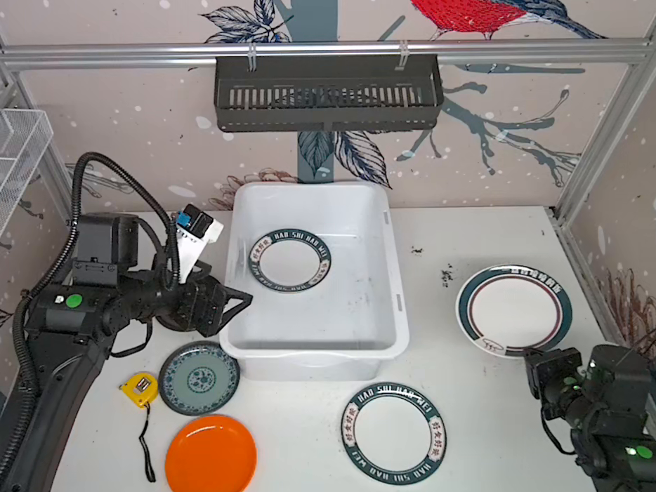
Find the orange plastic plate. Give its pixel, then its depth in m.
(210, 461), 0.848 m
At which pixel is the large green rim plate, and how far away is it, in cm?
(394, 434), 89.5 cm
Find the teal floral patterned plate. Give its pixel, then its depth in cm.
(197, 379), 95.8 cm
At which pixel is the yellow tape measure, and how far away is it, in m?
(144, 387), 0.928 m
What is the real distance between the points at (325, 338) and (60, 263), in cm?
58.4
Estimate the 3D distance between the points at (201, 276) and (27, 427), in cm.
35.2
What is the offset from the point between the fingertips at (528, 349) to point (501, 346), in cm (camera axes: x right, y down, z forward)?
-3.6, -0.2, 2.0
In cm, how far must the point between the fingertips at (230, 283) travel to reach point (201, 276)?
5.0
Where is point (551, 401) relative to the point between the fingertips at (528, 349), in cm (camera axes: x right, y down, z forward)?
-1.9, 5.2, -11.2
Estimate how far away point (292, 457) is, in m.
0.87
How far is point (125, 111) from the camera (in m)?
1.07
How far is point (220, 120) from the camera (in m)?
0.92
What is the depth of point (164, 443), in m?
0.89
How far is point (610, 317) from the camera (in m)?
1.10
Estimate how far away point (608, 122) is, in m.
1.06
